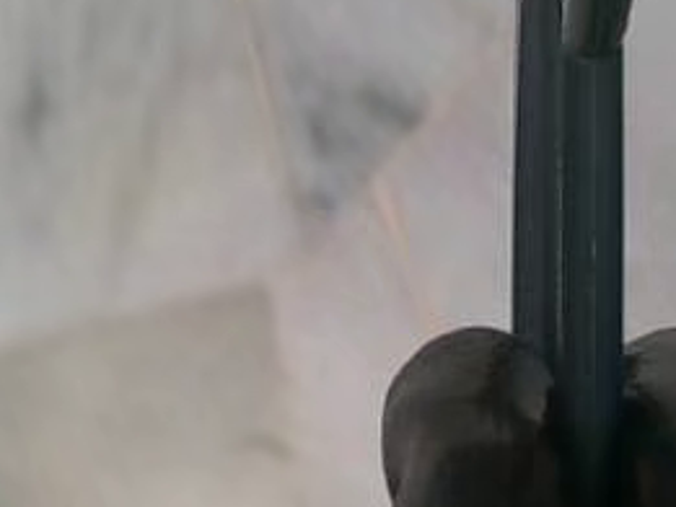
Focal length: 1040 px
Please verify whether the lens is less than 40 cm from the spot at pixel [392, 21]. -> no
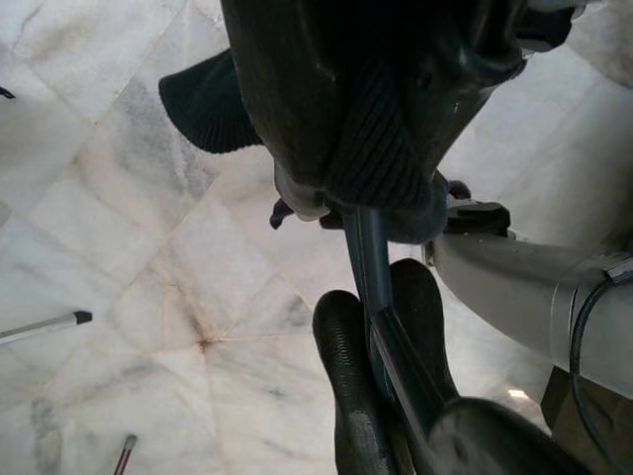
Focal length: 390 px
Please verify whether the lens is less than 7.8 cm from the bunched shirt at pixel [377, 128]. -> yes
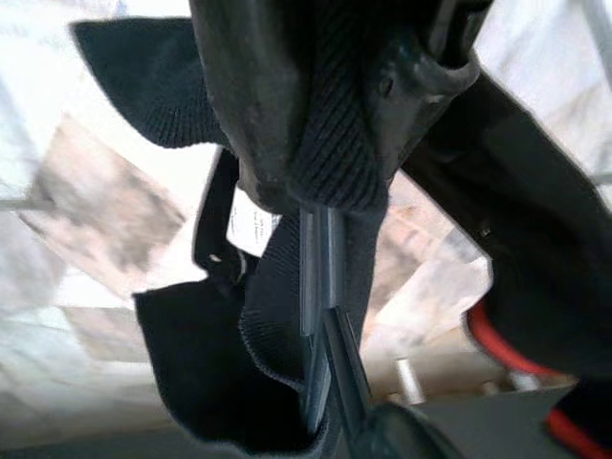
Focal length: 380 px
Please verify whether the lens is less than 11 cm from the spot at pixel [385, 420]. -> yes
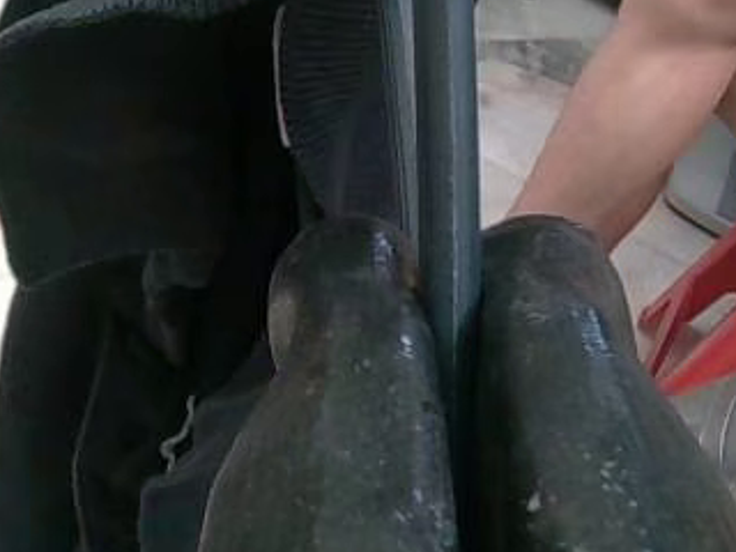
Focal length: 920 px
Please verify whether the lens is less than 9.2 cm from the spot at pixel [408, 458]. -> yes
